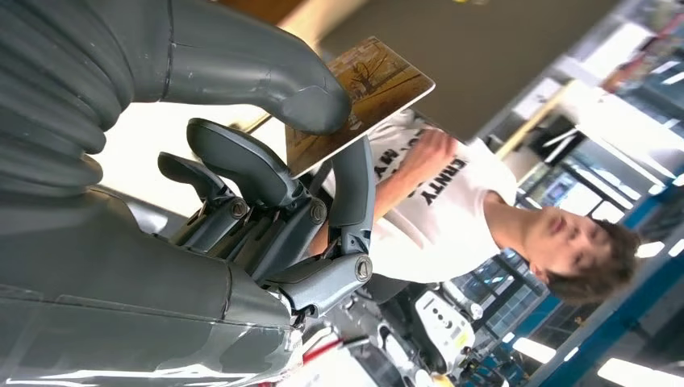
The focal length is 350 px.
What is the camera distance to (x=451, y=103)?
0.331 metres

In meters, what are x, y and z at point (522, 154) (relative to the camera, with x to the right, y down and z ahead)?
(1.510, -0.361, 2.878)

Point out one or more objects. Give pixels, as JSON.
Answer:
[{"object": "card", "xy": [359, 100]}]

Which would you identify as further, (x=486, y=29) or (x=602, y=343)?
(x=602, y=343)

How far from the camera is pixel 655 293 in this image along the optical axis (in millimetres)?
3338

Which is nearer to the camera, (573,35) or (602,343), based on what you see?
(573,35)

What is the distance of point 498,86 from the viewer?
32.2 centimetres

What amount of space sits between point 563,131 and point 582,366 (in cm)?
230.6

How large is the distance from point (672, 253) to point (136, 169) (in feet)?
15.234

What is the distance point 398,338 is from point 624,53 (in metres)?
5.038

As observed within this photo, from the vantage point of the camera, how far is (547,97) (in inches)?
100.85

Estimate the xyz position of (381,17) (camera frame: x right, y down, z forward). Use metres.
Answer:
(0.050, -0.220, 0.422)

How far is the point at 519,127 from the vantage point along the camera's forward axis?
102.46 inches

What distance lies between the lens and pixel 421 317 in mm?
1840

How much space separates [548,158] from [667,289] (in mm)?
1981

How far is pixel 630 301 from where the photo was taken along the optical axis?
3374mm

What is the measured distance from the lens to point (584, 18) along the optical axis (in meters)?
0.325
